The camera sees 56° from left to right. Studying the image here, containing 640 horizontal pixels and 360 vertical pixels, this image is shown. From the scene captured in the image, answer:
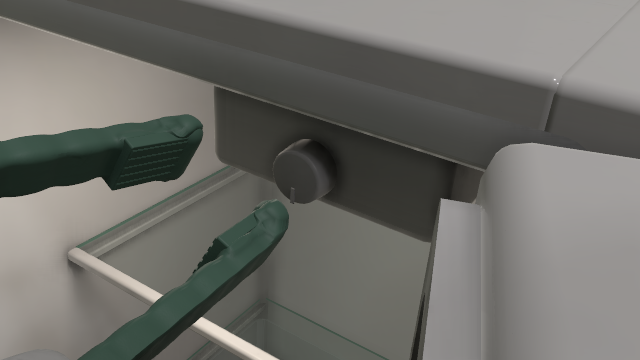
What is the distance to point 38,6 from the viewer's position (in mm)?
338

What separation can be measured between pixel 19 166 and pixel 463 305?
16.0 centimetres

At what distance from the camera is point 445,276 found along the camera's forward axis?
126 millimetres

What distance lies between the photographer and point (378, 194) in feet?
0.932

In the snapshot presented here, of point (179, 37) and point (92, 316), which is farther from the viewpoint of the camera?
point (92, 316)

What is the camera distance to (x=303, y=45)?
24.9 centimetres

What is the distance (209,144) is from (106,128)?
0.569 meters

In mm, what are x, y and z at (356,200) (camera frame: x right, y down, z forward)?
(18, 10, 293)

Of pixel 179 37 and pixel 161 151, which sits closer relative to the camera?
pixel 161 151

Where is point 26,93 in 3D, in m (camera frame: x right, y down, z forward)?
(-0.271, -0.080, 0.554)

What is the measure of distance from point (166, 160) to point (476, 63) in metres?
0.134

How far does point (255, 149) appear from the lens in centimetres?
31.8

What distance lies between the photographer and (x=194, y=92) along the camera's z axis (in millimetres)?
745

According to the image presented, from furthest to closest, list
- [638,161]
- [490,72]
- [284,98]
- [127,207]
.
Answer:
[127,207] > [284,98] > [490,72] > [638,161]

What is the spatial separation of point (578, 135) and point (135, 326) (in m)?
0.155

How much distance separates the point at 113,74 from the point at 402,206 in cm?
45.3

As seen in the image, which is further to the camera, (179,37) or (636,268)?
(179,37)

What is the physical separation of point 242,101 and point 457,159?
12.7cm

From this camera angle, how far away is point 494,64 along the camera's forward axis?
210 mm

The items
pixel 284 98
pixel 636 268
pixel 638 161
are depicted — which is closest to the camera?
pixel 636 268

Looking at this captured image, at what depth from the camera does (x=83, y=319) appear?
0.708 meters

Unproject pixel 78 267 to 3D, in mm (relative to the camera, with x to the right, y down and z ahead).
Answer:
(-272, 99, 676)

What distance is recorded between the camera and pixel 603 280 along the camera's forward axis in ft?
0.354
